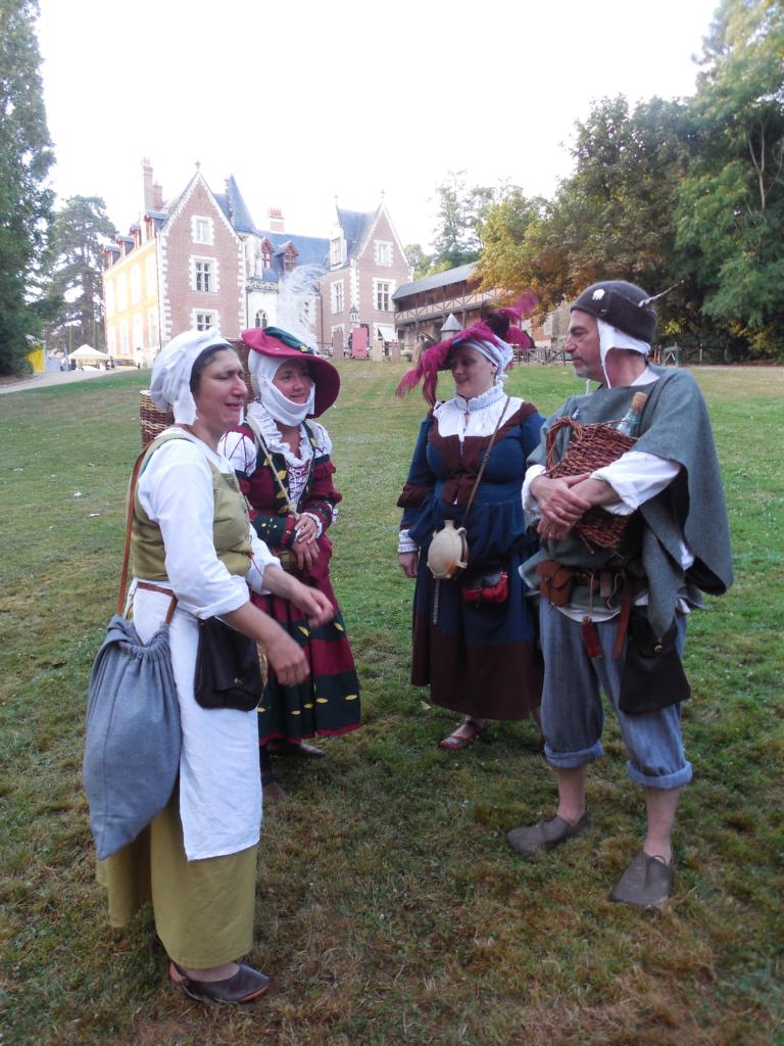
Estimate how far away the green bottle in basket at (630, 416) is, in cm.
247.0
